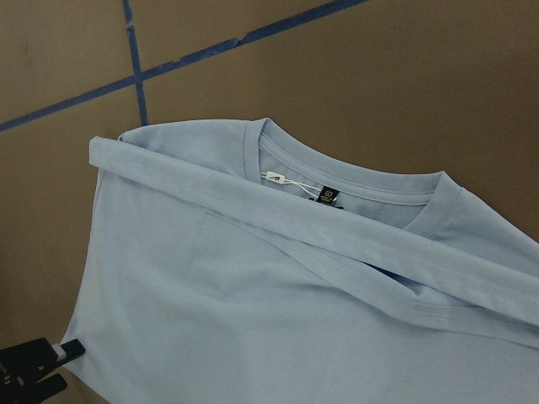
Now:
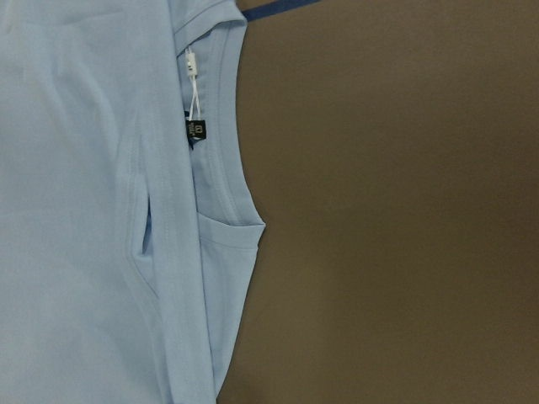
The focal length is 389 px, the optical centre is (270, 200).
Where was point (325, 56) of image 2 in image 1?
[353, 57]
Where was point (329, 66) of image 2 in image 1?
[357, 65]
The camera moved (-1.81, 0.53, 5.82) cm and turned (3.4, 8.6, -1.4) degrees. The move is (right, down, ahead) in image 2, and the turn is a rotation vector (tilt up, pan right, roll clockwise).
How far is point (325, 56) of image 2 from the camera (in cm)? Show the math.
In image 1: (353, 57)
Lens distortion: small
With the camera's turn undone = (353, 57) rotated by (-3.4, -8.6, 1.4) degrees = (295, 87)
Disparity in y = 87 - 56 = 31 px
Pixels from centre = 87 - 200 = -113 px
Depth = (focal length * move down - pixels from centre * move ahead) / disparity = (389 * 0.53 - (-113) * 5.82) / 31 = (206.17 - (-657.66)) / 31 = 863.83 / 31 = 27.9 cm
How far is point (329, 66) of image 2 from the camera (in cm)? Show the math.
In image 1: (357, 65)
Lens distortion: small
With the camera's turn undone = (357, 65) rotated by (-3.4, -8.6, 1.4) degrees = (299, 94)
Disparity in x = 299 - 329 = -30 px
Pixels from centre = 299 - 270 = 29 px
Depth = (focal length * move right - pixels from centre * move ahead) / disparity = (389 * (-1.81) - 29 * 5.82) / (-30) = (-704.09 - 168.78) / (-30) = -872.87 / (-30) = 29.1 cm
